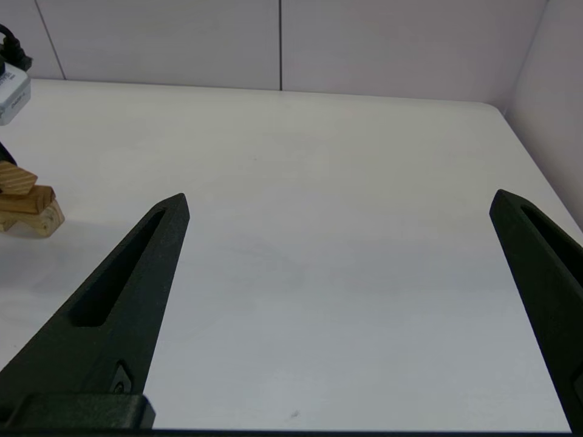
Is the bench seen at x=301, y=243 in excess of 900 mm from the lens? True or false?
Answer: False.
Distance from the bench seen at x=301, y=243 to the spot at pixel x=562, y=366? Use a full sentence.
Answer: The real-world distance between the spot at pixel x=562, y=366 and the bench seen at x=301, y=243 is approximately 353 mm.
Which is closer to the camera if you compare the rectangular block seen at x=17, y=201 and the spot at pixel x=170, y=122? Use a full sentence.
Answer: The nearer to the camera, of the rectangular block seen at x=17, y=201 and the spot at pixel x=170, y=122, is the rectangular block seen at x=17, y=201.
The arched block seen at x=36, y=223 and the spot at pixel x=127, y=190: distance? Use a full sentence.
Answer: Measured point to point, the arched block seen at x=36, y=223 and the spot at pixel x=127, y=190 are 109 mm apart.
The arched block seen at x=36, y=223 — depth? Use a full sentence.
Answer: Relative to the camera, the arched block seen at x=36, y=223 sits at a depth of 425 mm.
